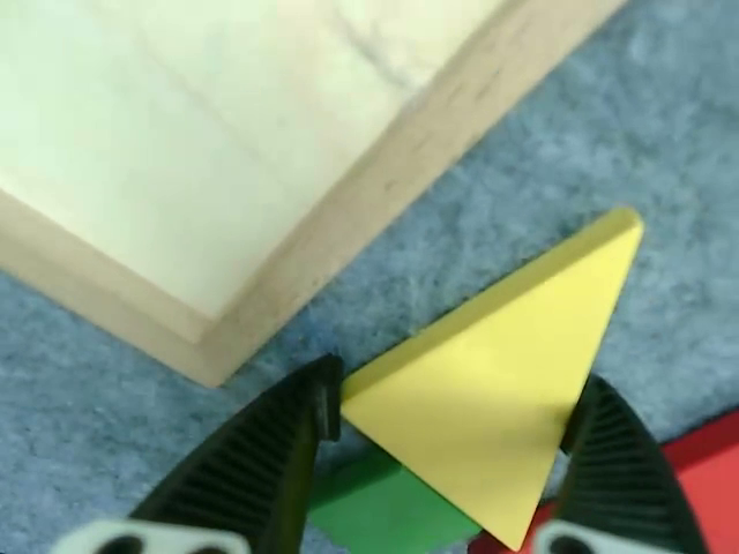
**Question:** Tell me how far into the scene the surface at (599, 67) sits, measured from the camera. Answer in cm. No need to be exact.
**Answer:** ~8 centimetres

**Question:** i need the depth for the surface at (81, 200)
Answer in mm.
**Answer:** ~91 millimetres

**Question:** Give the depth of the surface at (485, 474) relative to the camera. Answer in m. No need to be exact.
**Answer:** ~0.12 metres

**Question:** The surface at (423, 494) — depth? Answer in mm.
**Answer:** ~123 millimetres

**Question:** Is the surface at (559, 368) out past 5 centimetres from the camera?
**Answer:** Yes

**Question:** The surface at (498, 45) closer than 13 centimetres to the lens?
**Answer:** Yes

